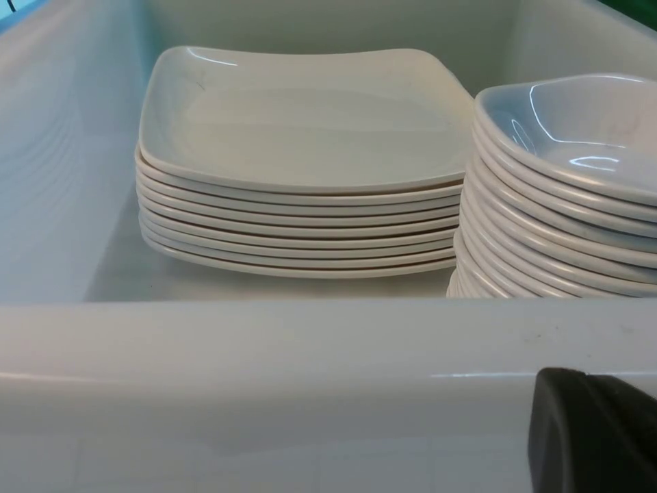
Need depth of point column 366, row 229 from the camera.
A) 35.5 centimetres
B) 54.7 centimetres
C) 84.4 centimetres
A
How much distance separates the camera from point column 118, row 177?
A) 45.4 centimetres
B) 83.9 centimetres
A
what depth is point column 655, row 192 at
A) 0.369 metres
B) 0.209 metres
B
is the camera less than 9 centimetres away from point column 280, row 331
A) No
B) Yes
A
